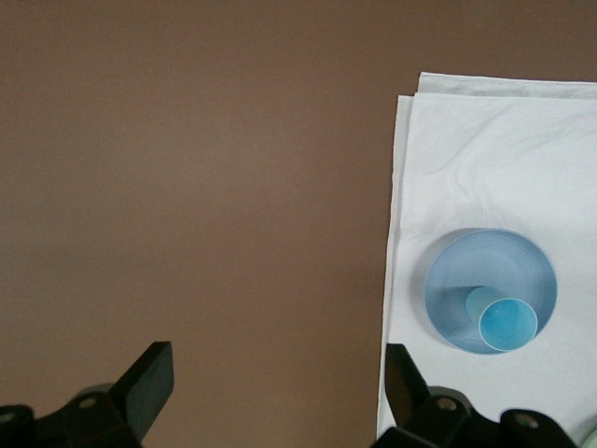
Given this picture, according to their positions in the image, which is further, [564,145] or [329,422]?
[329,422]

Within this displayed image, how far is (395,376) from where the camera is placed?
133mm

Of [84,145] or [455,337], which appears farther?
[84,145]

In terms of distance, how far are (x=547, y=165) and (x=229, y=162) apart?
19.33 inches

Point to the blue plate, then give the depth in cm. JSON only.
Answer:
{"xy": [466, 281], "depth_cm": 56.6}

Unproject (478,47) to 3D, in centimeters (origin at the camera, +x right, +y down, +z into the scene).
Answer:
(26.4, -27.1, 53.6)

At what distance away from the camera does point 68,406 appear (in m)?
0.102

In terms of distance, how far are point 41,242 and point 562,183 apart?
2.819 feet

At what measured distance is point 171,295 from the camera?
2.025ft

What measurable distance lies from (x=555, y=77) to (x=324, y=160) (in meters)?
0.362

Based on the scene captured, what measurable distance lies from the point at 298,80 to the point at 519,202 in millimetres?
388

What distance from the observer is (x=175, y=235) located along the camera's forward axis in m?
0.607

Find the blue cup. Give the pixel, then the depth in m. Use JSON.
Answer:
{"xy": [508, 323], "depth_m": 0.518}

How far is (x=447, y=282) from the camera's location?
1.865 feet

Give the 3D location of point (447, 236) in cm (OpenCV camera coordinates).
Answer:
(22.8, 1.3, 56.5)

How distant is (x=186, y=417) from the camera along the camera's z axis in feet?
2.088

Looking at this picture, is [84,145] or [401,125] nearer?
[401,125]

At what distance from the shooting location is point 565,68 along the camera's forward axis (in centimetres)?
52.8

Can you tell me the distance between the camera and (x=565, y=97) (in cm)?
53.1
